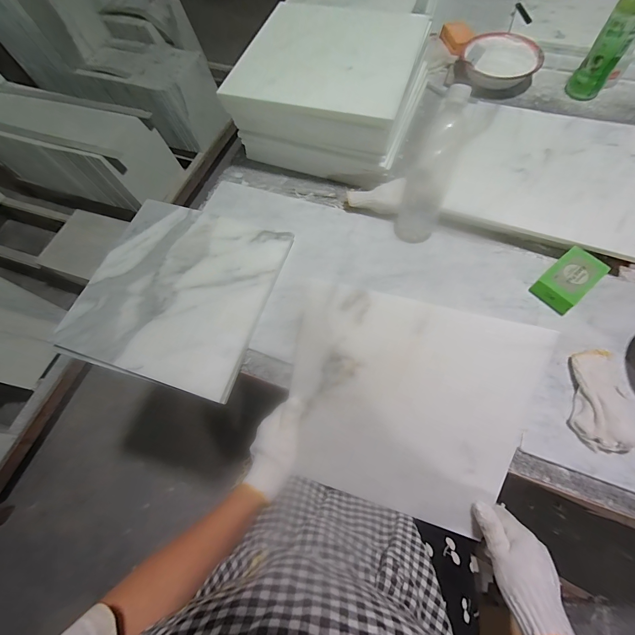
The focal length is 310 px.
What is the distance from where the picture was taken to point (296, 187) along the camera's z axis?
622 millimetres

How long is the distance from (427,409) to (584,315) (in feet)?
0.91

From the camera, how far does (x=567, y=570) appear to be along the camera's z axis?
908 mm

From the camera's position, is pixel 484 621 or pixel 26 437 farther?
pixel 26 437

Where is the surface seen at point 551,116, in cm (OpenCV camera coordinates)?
(44.8, -38.4, 60.0)

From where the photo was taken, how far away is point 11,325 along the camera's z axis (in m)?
1.08

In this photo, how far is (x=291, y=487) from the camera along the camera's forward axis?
46.7 cm

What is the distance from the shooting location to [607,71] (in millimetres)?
618

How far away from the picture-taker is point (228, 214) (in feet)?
1.87

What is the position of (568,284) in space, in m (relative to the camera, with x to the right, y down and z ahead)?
(0.369, -0.048, 0.460)

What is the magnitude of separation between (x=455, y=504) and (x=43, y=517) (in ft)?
4.67

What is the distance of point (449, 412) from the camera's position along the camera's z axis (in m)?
0.42

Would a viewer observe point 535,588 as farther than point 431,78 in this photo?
No

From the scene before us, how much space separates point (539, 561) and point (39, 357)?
1570 millimetres

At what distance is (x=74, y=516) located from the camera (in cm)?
111.0

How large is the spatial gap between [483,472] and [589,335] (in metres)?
0.25

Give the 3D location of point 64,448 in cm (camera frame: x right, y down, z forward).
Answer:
(-95.1, 49.2, 117.5)

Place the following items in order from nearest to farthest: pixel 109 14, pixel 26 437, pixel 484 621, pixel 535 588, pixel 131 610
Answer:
pixel 131 610, pixel 535 588, pixel 484 621, pixel 26 437, pixel 109 14

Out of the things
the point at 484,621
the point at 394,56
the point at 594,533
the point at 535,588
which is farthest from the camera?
the point at 594,533

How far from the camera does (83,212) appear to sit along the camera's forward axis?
4.420ft

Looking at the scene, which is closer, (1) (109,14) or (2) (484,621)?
(2) (484,621)

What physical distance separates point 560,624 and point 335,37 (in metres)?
0.86

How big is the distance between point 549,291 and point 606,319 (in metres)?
0.09
